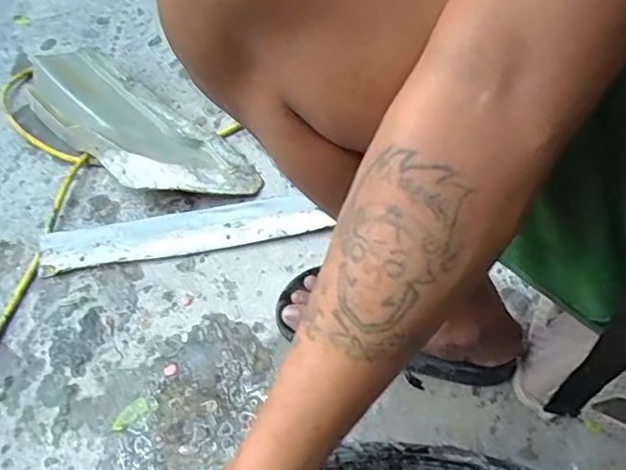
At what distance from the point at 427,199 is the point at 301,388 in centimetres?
10.9

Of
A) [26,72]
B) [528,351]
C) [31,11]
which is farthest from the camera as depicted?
[31,11]

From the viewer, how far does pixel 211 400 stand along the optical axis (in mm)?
598

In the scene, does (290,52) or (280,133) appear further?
(280,133)

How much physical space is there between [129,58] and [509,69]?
0.827 meters

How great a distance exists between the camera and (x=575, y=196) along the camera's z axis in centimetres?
31.1

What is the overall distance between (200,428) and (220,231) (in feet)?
0.812

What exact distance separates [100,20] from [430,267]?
0.956m

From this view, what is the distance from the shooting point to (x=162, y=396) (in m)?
0.608

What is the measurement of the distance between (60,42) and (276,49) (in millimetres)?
881

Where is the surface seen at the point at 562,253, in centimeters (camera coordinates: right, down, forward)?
(14.9, 1.1, 33.5)

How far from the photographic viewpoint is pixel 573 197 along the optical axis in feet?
1.023

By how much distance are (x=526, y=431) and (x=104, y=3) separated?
1.003 metres

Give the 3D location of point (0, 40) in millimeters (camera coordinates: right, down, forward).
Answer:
(-570, -354, 985)

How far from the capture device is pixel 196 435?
578mm

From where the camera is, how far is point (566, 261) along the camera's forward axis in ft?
1.110

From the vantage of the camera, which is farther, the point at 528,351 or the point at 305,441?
the point at 528,351

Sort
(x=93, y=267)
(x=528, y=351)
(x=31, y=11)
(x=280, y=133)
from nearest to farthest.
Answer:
(x=280, y=133) → (x=528, y=351) → (x=93, y=267) → (x=31, y=11)

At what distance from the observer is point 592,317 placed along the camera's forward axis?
0.355 meters

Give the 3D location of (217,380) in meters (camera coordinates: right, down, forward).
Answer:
(-0.107, 0.164, 0.614)

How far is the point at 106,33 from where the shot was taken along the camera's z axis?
0.969 m

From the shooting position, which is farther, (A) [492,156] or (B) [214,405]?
(B) [214,405]

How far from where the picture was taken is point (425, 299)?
253mm
